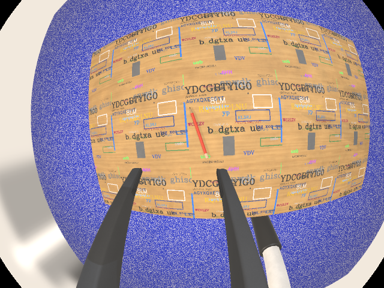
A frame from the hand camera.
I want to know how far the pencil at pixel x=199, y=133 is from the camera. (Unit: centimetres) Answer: 35.2 cm.
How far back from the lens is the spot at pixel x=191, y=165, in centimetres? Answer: 37.6 cm.
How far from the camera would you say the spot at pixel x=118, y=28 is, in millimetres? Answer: 1039 mm.
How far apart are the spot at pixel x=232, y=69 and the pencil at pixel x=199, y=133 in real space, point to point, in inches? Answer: 7.7 in.
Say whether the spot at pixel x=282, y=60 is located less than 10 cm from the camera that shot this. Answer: No.
